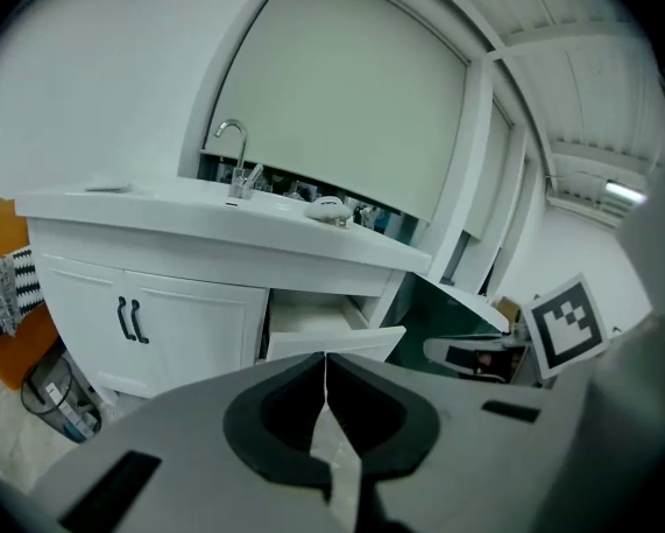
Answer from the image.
| the spot at pixel (298,245) ↔ the spot at pixel (172,268) distance (cm) | 23.7 |
| excess range of the spot at pixel (247,353) relative to the spot at pixel (212,289) (cm) | 9.5 |
| the spot at pixel (295,311) distance to camera (cm) | 50.1 |
| lens-to-spot at pixel (298,245) distance (cm) | 28.4 |
| nearer item, the spot at pixel (429,158) vs the spot at pixel (172,268) | spot at pixel (172,268) |
| distance camera to the spot at pixel (466,253) (cm) | 193.0 |
| d(the spot at pixel (247,353), the spot at pixel (466,253)) (cm) | 247.4 |
